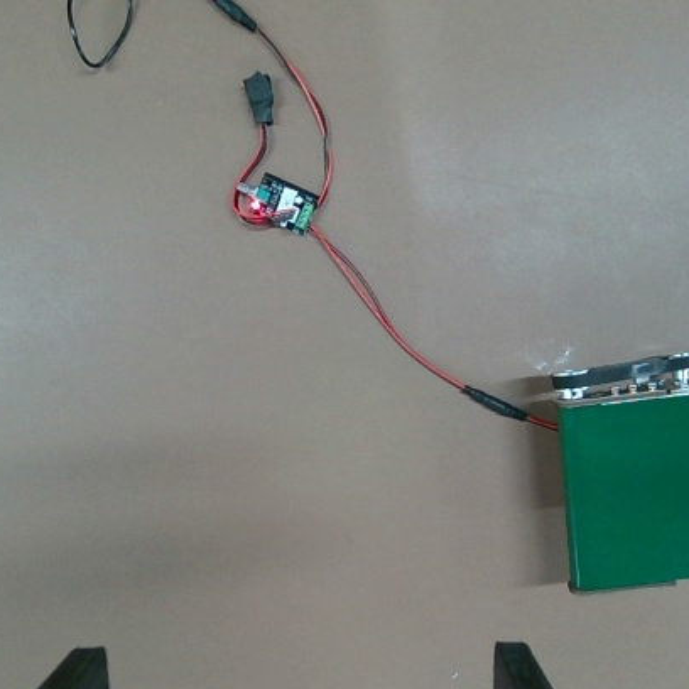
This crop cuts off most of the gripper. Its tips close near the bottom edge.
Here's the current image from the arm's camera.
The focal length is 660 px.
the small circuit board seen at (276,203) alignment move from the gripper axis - 5 centimetres left / 20 centimetres up.
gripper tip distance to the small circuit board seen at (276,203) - 44 centimetres.
